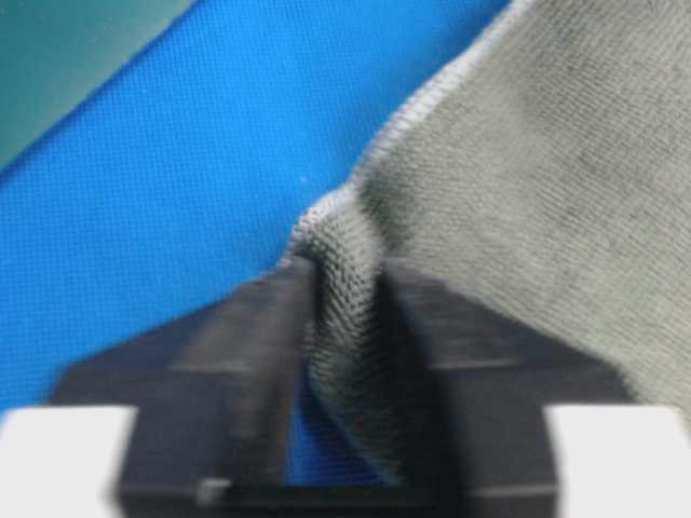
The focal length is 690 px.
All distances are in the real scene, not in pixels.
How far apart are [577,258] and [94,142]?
10.9 centimetres

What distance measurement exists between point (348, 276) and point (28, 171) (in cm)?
6.8

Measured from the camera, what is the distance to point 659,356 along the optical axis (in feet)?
0.51

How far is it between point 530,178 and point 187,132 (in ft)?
0.26

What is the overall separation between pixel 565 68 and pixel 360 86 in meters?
0.05

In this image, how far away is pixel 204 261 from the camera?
139 mm

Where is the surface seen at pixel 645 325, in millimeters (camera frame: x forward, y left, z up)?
(157, -71, -16)

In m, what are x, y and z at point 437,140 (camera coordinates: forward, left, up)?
(0.156, -0.024, 0.026)

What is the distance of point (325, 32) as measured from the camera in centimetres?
15.0

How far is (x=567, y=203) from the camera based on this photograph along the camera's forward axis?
159 millimetres

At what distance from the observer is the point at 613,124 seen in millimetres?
160

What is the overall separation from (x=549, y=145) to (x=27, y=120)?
0.11m

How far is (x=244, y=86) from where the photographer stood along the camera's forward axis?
0.15 meters

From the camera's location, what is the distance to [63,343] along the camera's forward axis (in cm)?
13.4

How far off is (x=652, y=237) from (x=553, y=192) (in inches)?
0.99

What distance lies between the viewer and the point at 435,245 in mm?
155

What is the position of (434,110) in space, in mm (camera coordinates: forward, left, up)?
(156, -23, 33)

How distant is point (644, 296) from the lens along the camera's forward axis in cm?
15.7
